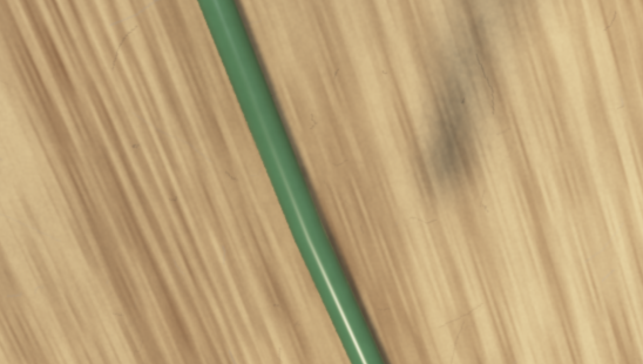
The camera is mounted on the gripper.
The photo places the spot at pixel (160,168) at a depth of 6.3 in.
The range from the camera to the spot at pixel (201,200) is 6.4 in.
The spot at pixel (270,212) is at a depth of 6.5 in.
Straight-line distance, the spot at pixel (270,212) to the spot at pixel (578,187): 2.6 in.
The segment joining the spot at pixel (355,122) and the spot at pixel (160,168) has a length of 1.6 in.
